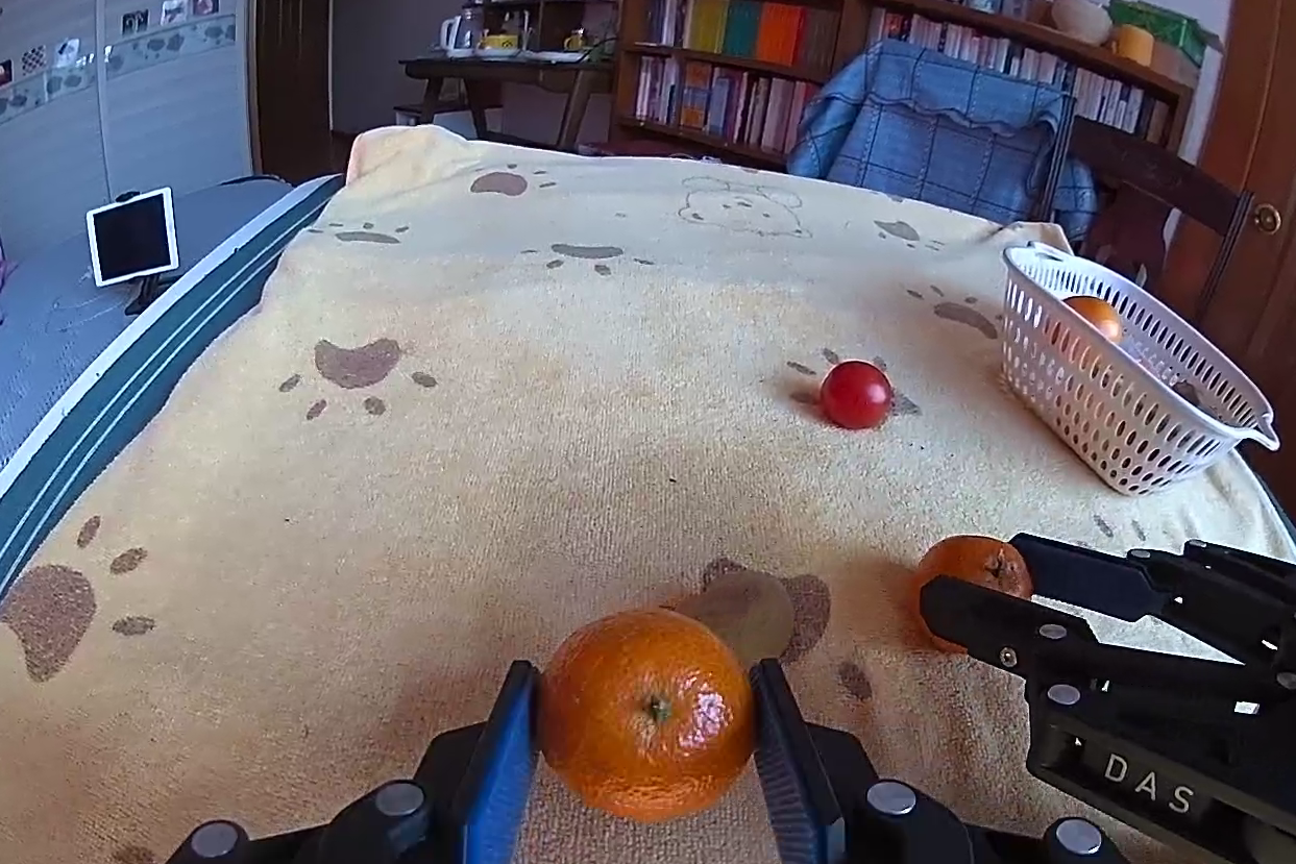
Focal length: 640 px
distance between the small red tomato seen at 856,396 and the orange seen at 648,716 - 8 in
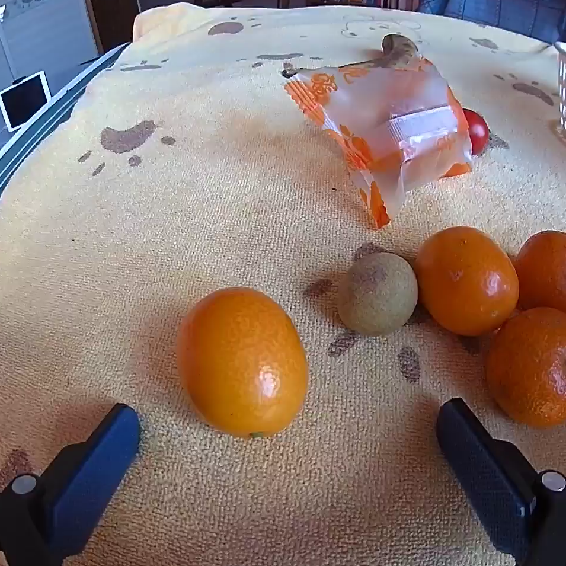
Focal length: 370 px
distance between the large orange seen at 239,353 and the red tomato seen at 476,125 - 7 in
